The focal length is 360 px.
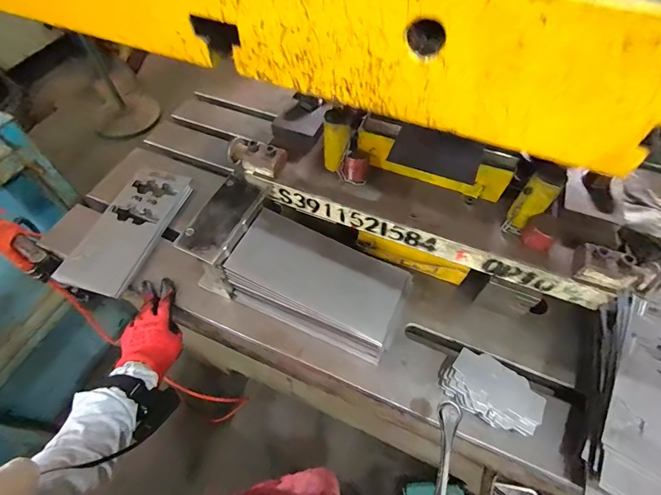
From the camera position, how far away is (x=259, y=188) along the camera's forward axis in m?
0.573

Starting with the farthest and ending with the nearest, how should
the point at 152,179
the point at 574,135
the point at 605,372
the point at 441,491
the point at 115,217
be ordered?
the point at 152,179
the point at 115,217
the point at 605,372
the point at 441,491
the point at 574,135

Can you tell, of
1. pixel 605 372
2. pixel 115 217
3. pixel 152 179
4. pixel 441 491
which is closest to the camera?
pixel 441 491

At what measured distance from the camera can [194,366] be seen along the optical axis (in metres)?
1.576

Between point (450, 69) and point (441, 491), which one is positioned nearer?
point (450, 69)

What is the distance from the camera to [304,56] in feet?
0.799

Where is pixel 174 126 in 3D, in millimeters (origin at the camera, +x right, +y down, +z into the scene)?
(-385, -298, 885)

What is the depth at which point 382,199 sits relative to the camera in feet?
1.934

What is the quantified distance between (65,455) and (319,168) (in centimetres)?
49.5

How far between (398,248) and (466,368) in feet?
0.690

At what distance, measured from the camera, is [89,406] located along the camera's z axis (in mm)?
446

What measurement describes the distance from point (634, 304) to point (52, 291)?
1402 millimetres

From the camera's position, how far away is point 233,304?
0.618m

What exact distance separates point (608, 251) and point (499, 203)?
15.2 cm

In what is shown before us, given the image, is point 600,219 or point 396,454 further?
point 396,454

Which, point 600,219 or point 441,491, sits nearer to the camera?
point 441,491

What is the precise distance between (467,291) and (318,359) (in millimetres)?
275

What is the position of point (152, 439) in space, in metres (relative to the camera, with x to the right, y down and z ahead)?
(-0.657, 0.707, 1.321)

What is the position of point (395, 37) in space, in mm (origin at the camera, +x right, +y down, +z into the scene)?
(38, -123, 210)

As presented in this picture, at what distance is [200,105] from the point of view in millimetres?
910

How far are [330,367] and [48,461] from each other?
352mm

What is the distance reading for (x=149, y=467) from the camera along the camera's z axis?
128.5 centimetres

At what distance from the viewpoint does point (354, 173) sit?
0.565 m
